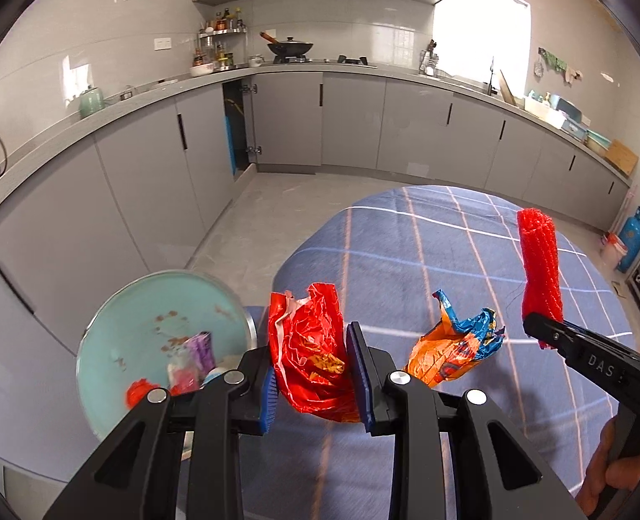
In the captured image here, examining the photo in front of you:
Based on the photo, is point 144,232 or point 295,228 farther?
point 295,228

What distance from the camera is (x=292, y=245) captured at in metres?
1.24

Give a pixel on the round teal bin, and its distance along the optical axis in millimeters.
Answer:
(118,325), 254 millimeters

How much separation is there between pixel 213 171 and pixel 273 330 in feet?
4.05

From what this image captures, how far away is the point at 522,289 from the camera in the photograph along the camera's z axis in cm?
26.1

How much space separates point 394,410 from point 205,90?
1.23 meters

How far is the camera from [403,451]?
4.9 cm

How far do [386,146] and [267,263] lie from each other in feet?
3.63

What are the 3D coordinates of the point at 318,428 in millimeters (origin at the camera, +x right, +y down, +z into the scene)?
(0, 116, 151)

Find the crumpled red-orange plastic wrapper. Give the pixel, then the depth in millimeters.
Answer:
(310,347), 96 millimeters

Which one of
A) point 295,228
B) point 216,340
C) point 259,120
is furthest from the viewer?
point 259,120

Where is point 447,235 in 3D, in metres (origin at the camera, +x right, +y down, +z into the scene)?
(0.175, -0.035, 0.325)

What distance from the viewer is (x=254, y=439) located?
0.476ft

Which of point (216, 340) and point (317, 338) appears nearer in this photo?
point (317, 338)

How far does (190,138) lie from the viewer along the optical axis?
87.0cm

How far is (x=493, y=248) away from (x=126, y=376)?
545mm

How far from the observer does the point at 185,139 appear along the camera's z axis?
0.83 m

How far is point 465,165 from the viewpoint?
1537mm

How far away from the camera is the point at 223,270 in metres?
1.10
